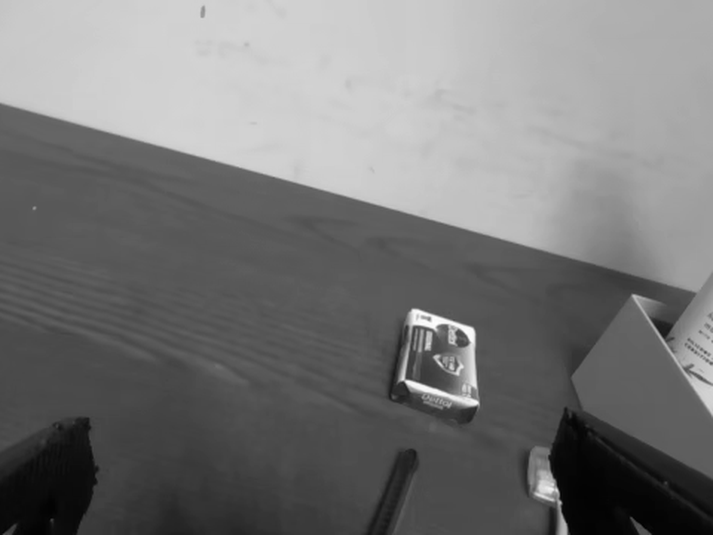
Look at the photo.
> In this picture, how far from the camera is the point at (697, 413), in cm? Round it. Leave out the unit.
29
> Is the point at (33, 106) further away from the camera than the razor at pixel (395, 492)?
yes
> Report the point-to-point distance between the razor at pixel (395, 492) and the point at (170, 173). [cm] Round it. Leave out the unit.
43
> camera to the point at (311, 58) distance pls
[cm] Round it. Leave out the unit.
54
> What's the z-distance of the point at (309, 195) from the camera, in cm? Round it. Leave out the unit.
60
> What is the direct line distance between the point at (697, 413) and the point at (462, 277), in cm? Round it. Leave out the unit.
27
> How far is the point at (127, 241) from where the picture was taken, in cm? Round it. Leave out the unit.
41
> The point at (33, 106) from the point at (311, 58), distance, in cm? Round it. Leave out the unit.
36
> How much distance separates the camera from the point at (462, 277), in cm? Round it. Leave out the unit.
53
